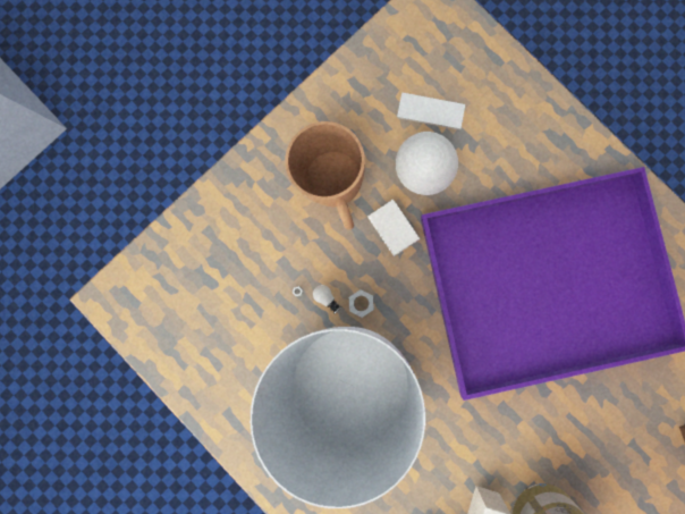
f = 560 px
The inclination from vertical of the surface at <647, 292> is 90 deg.
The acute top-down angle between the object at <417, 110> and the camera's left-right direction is 11 deg.
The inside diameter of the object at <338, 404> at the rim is 0.14 m.
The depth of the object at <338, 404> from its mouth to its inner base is 0.15 m.
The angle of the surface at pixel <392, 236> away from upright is 90 deg.
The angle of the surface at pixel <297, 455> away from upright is 3 deg.
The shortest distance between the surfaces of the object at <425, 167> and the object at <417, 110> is 0.03 m.
